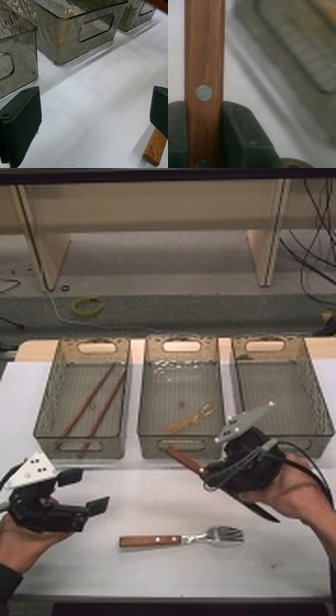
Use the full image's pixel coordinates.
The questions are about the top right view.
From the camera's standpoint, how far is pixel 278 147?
204 millimetres

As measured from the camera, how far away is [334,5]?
24.2 centimetres

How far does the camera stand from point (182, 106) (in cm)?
8.7

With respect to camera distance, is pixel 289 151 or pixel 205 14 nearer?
pixel 205 14

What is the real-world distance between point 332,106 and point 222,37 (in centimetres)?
11.9

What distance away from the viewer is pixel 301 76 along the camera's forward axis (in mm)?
205

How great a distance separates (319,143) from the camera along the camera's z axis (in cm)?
20.9

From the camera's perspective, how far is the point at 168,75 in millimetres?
217

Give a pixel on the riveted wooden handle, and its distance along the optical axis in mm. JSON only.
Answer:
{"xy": [205, 48], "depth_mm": 85}

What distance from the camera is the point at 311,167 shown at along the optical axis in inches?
2.88

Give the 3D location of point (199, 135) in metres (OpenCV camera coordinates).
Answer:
(-0.016, 0.016, 0.084)

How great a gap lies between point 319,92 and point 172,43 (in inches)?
4.81

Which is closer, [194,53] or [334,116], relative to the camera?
[194,53]

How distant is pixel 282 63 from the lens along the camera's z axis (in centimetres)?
21.9

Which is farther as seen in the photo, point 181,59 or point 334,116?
point 181,59

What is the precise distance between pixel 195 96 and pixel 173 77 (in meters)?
0.140

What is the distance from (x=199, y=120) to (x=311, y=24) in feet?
0.353

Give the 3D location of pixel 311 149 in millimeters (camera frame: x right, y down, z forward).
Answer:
(40, 46, 206)
